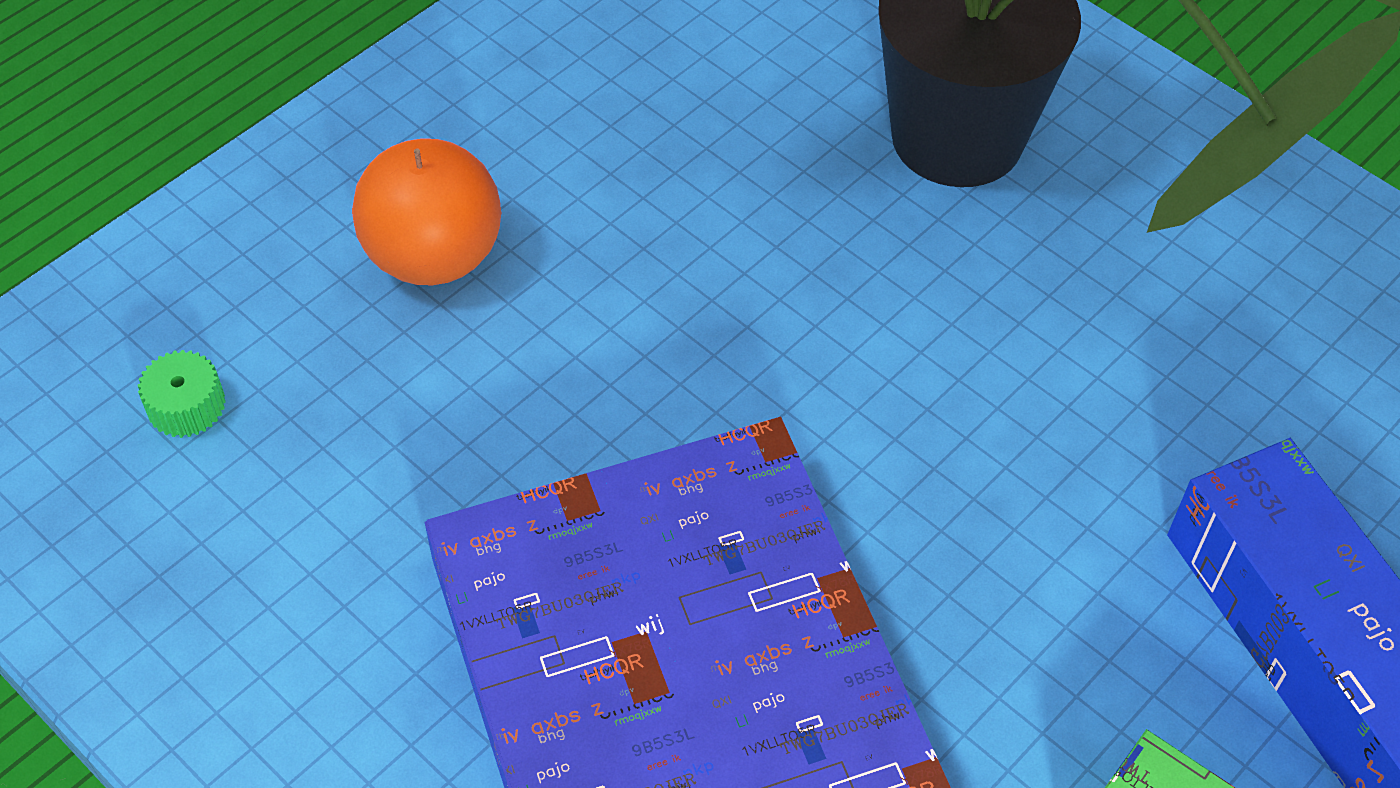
(1) What's the distance to the surface at (839, 560) from the camera position?
Solution: 74.2 centimetres
(2) In this picture, how far from the camera is the gear at (181, 393)?
Solution: 80.1 centimetres
(3) Work out how far the surface at (960, 118) is from the surface at (1293, 268).
Solution: 17.1 centimetres
(4) From the camera's point of view, which is nearer: the surface at (1293, 268) or the surface at (876, 679)?
Solution: The surface at (876, 679)
